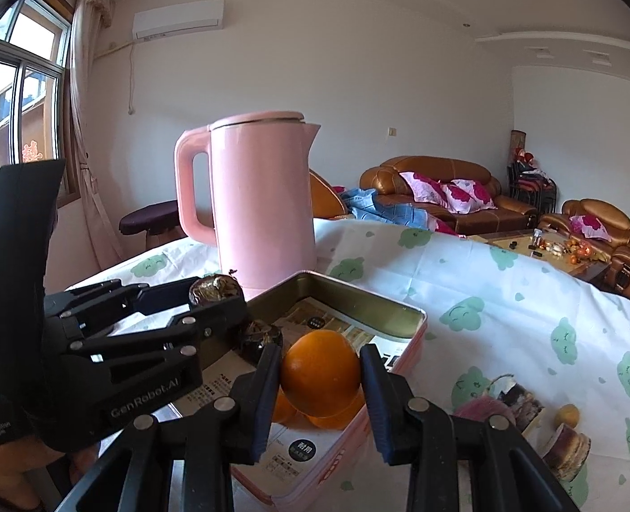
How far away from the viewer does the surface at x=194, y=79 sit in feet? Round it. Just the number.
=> 6
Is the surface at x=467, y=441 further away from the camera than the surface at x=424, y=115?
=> No
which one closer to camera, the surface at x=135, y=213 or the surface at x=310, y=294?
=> surface at x=310, y=294
